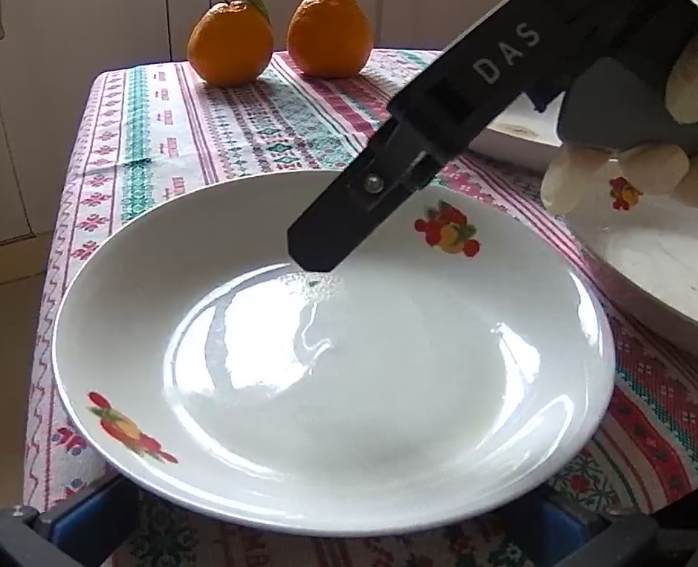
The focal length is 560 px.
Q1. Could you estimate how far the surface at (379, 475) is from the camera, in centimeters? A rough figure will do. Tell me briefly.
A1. 15 cm, roughly.

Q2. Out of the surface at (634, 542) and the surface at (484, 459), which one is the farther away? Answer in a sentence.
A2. The surface at (484, 459) is the more distant one.

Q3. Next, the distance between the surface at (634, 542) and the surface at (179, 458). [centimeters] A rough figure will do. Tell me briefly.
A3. roughly 11 cm

